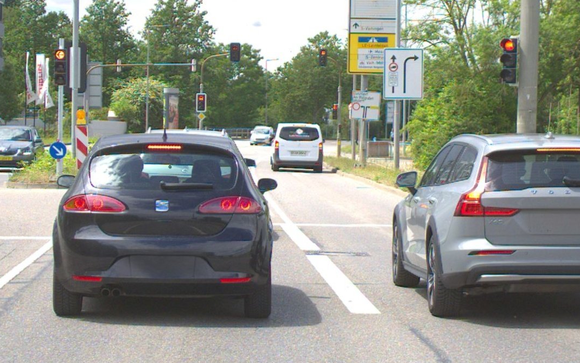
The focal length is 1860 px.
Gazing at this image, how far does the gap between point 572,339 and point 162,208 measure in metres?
3.18

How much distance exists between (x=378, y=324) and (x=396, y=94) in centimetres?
5060

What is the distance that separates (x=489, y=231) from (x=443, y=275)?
3.32 feet

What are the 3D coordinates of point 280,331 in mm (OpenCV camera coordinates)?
(-69, 1124, 14034)

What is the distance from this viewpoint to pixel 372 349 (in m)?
13.0

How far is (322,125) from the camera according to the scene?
230 feet

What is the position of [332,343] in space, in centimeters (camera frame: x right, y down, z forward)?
(30, 115, 1333)

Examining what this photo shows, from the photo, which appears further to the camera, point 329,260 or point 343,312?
point 329,260

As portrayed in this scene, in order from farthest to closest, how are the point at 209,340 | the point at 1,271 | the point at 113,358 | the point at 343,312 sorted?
the point at 1,271 → the point at 343,312 → the point at 209,340 → the point at 113,358

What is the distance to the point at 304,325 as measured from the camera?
47.7ft

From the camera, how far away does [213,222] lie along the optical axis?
1396cm

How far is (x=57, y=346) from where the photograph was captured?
13.0m

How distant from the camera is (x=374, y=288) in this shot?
18.0m

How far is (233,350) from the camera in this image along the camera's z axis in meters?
12.9

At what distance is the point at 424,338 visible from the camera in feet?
45.3

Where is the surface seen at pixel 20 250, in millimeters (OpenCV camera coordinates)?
(-3241, 830, 22289)

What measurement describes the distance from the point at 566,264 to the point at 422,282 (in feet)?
12.5

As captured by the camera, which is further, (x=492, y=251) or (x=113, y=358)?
(x=492, y=251)

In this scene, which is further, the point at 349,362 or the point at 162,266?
the point at 162,266

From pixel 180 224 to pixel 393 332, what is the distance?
1837 millimetres

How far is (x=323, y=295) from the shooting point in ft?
56.1

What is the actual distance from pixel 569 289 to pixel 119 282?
3.40 metres

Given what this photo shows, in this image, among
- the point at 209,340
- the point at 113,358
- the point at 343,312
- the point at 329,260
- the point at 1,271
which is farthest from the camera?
the point at 329,260
